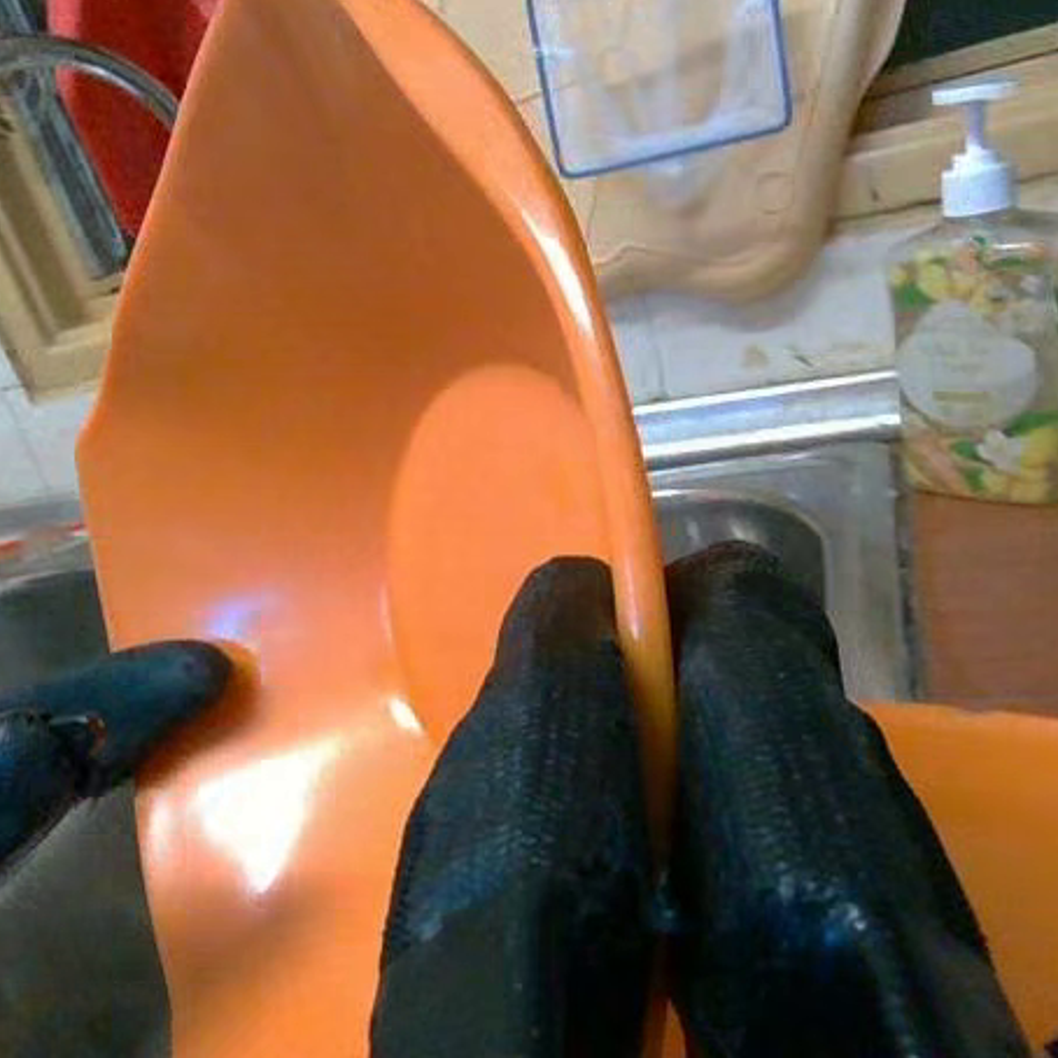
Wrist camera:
Question: check: width of the label near (970, 376) < 4in?
Answer: Yep.

Question: I'd like the distance from the camera to the label near (970, 376). Report lengths in inches.
Answer: 16.2in.

